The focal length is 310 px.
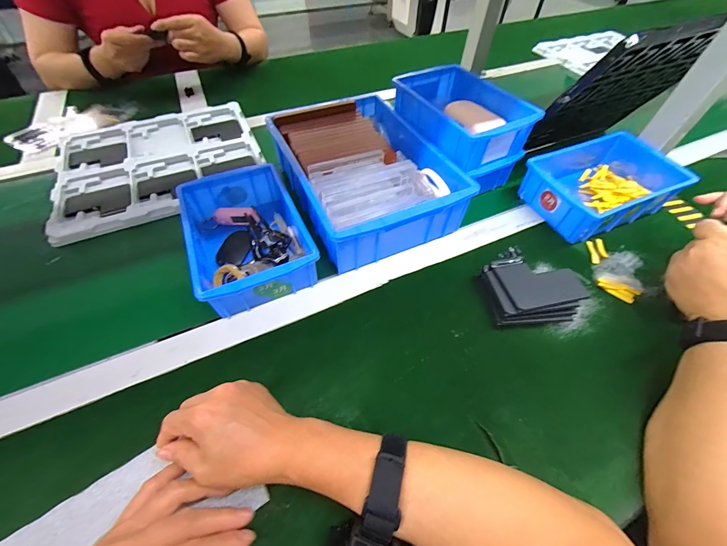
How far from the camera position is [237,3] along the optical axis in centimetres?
70.1

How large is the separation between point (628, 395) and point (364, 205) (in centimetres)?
34.4

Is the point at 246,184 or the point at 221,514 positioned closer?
the point at 221,514

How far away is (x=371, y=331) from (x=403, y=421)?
0.100m

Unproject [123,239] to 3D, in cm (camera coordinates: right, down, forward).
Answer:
(-34.5, -4.8, 44.2)

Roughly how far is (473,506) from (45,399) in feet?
1.313

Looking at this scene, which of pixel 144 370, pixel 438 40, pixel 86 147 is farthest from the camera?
pixel 438 40

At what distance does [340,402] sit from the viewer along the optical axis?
31.0cm

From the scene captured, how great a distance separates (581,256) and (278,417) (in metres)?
0.436

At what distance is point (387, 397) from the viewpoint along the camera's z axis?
1.024ft

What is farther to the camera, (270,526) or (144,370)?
(144,370)

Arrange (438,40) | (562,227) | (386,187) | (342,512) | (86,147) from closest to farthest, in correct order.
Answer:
(342,512) → (386,187) → (562,227) → (86,147) → (438,40)

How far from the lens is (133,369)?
1.049 ft

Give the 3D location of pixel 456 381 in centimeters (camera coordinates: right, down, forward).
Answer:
(9.7, 11.3, 32.3)

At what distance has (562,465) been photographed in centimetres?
28.0

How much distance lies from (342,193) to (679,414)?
390 millimetres

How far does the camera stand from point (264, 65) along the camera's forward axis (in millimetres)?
762

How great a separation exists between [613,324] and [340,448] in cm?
34.9

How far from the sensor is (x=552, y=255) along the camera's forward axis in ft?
1.408

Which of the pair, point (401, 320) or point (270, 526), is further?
point (401, 320)

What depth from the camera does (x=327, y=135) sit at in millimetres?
476

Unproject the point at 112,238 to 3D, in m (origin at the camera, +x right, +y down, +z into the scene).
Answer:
(-0.372, -0.051, 0.456)

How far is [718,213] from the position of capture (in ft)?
1.140
